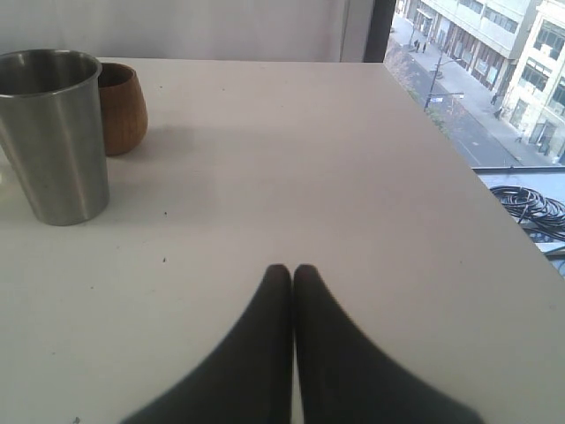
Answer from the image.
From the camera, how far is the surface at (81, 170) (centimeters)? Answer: 36.7 cm
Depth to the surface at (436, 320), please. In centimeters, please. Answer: 33.7 cm
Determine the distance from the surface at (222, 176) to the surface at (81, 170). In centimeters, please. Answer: 15.0 cm
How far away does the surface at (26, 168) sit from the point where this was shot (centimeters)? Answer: 34.5 cm
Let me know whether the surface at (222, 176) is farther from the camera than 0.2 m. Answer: Yes
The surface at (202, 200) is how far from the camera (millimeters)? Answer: 438 mm
